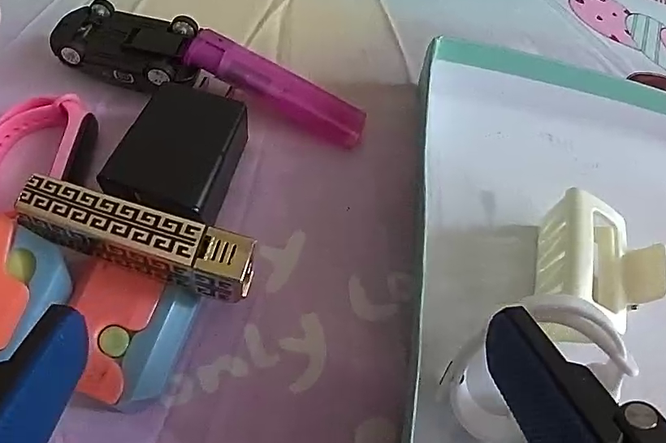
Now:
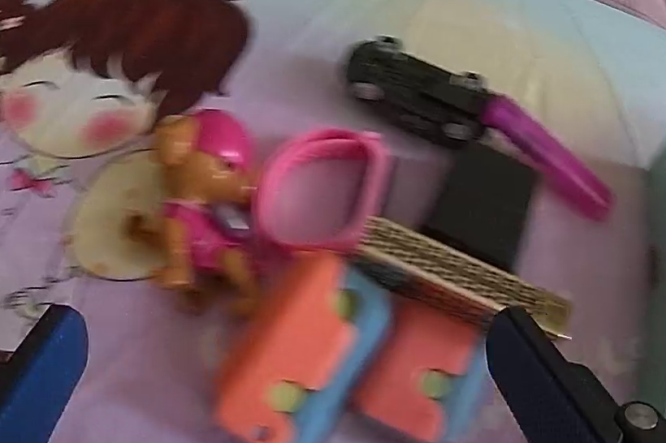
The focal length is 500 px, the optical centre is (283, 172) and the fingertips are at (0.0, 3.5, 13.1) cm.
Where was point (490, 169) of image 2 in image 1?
[179, 108]
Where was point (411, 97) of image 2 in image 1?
[116, 53]
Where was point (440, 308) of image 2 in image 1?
[117, 261]
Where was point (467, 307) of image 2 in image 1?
[130, 255]
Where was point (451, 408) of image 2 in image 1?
[131, 365]
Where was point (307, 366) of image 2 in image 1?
out of view
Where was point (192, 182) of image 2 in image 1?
out of view
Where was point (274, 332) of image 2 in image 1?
out of view
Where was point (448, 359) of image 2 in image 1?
[129, 314]
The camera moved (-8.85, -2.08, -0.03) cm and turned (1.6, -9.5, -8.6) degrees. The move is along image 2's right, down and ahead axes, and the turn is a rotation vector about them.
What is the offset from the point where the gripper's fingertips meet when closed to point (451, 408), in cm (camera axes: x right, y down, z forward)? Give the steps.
In image 1: (131, 365)
Lens distortion: too large to triangulate
Estimated depth: about 15.0 cm
Right of the camera: about 5.7 cm
Down from the camera: about 8.0 cm
Offset = (right, down, depth) - fingertips = (5.7, 8.0, 15.0) - (0.0, 3.5, 13.1) = (5.7, 4.5, 1.9) cm
Would closing now pinch that exact spot? no
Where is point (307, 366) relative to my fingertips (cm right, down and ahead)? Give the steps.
In image 1: out of view, so can't triangulate
Estimated depth: about 15.3 cm
Right of the camera: about 0.8 cm
Down from the camera: about 6.3 cm
Offset = (right, down, depth) - fingertips = (0.8, 6.3, 15.3) - (0.0, 3.5, 13.1) = (0.8, 2.8, 2.2) cm
Would closing now pinch that exact spot? no
